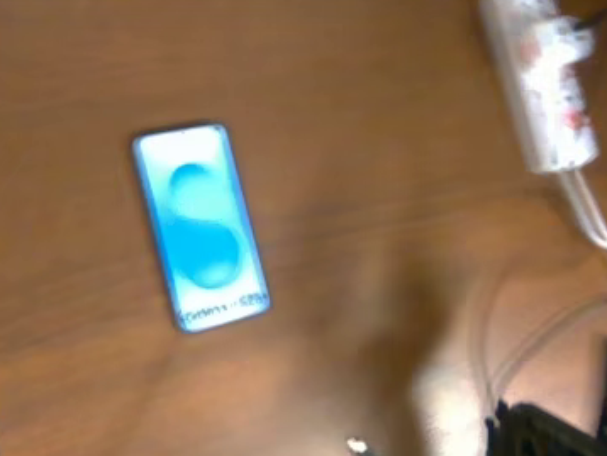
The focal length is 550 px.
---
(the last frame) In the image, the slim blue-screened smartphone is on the left.
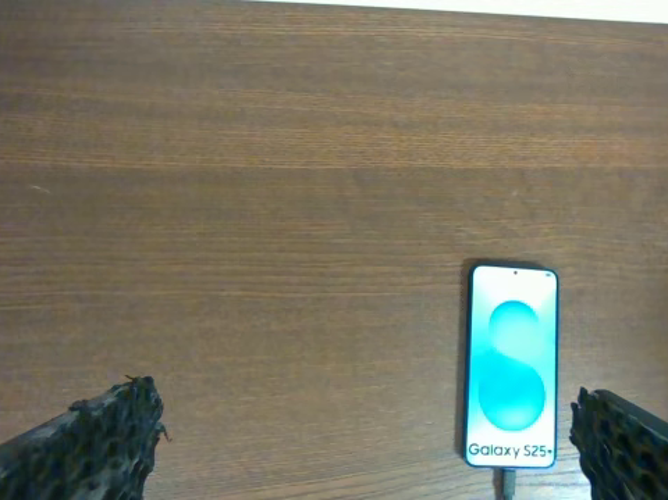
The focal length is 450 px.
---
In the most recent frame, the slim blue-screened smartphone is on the right.
